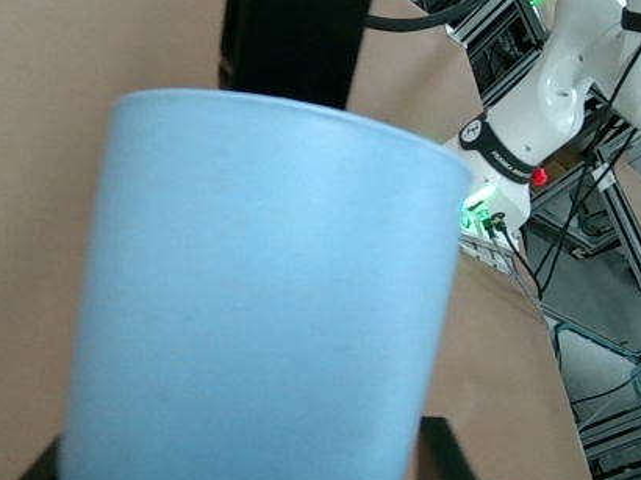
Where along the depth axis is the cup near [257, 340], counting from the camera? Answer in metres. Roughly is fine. About 0.10 metres
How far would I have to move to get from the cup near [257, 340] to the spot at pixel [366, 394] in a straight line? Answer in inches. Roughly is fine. About 1 inch
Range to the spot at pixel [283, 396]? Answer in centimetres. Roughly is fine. About 10 centimetres
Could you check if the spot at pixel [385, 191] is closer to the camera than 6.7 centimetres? No
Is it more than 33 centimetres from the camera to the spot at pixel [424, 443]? No
